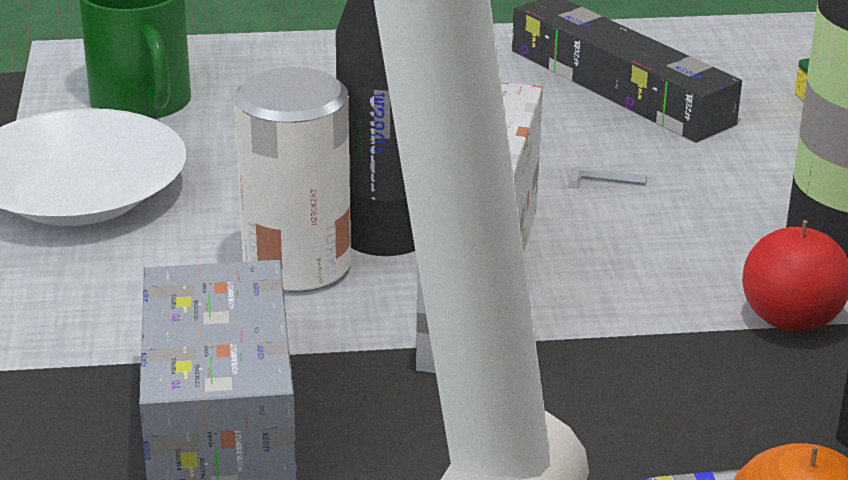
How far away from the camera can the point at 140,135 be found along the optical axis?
115.3 cm

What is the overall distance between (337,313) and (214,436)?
7.04 inches

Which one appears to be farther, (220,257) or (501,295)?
(220,257)

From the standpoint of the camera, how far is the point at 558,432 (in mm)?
690

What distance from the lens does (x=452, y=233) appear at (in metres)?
0.61

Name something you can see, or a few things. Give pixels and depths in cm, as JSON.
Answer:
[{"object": "box", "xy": [216, 373], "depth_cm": 84.5}, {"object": "can", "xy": [295, 174], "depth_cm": 97.4}]

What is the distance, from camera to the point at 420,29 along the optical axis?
0.57m

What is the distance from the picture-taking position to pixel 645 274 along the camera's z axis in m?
1.04

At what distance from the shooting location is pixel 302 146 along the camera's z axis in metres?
0.96

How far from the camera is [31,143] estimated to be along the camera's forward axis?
45.22 inches

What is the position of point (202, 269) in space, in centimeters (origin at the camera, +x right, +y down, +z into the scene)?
(-12.1, 1.6, 92.6)

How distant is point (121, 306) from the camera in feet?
3.30

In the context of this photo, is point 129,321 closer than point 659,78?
Yes

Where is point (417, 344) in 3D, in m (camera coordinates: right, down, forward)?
(-0.004, 0.058, 0.943)

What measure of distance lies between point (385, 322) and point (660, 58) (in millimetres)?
345

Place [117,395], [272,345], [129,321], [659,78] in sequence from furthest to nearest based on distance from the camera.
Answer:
[659,78], [129,321], [117,395], [272,345]

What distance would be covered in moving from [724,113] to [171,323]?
0.48 meters

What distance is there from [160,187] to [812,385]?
422 mm
